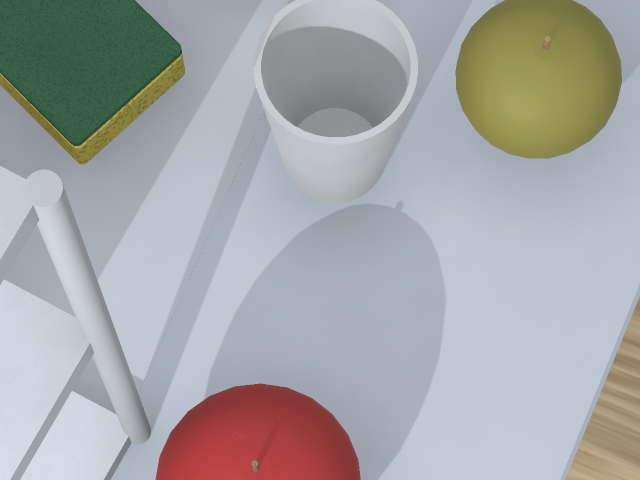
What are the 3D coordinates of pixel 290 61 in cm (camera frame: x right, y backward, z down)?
(-1.2, -93.7, -7.4)

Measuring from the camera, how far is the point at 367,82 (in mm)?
963

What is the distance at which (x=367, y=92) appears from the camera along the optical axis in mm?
971

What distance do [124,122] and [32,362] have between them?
0.727 ft

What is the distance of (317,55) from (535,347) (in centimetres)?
15.6

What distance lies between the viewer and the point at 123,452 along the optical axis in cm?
95.1

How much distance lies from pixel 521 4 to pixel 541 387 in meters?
0.163

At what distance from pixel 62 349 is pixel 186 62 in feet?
0.815

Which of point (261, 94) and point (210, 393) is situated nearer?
point (261, 94)

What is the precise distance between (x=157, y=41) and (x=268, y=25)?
0.092 m

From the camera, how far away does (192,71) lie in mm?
1006

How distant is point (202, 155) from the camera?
994 millimetres

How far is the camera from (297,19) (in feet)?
2.985

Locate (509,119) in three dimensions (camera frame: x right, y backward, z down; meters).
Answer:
(0.079, -0.945, -0.050)

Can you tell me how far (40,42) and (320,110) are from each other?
0.126m

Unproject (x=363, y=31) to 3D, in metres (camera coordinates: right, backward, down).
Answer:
(0.018, -0.924, -0.085)

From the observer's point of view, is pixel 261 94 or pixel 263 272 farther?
pixel 263 272

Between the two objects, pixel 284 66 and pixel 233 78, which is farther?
pixel 233 78

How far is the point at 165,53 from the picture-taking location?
3.198ft

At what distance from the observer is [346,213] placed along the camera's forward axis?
38.85 inches

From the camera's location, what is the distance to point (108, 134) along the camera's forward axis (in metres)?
0.985
